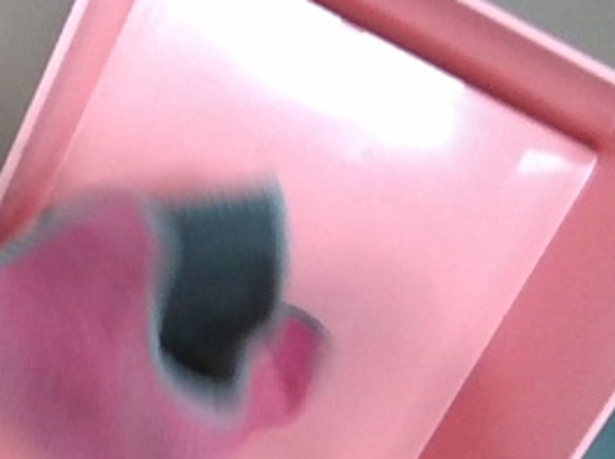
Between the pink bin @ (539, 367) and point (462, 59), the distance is 13.3 cm.
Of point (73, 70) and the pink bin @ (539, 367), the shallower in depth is point (73, 70).
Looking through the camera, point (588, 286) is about 39.1 cm away.
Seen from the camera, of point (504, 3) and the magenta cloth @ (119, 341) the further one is point (504, 3).
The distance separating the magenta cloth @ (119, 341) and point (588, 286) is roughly 20.1 cm.
